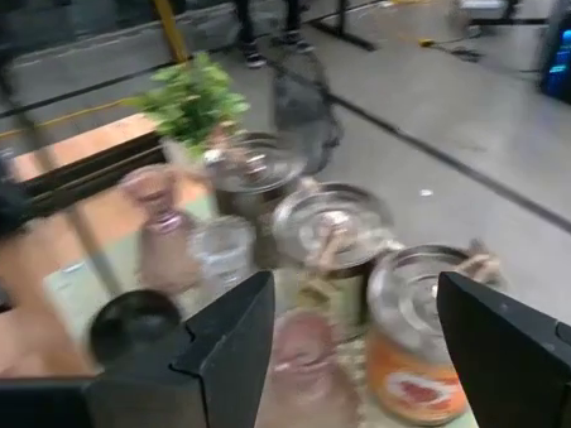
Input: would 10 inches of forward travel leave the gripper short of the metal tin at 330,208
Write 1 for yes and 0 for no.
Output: 0
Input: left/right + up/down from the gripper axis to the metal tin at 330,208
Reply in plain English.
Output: The gripper should go 0.3 inches left and 1.3 inches down.
